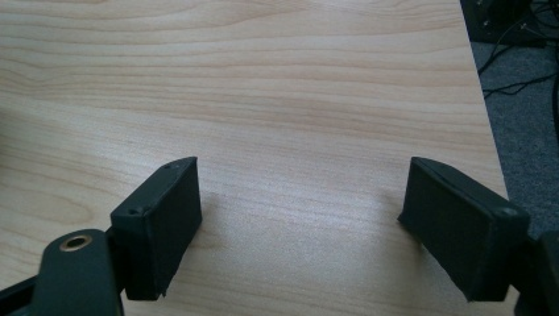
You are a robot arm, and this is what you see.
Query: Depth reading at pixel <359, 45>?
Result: approximately 15.0cm
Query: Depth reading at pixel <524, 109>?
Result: approximately 103.4cm
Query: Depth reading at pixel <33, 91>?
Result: approximately 13.5cm
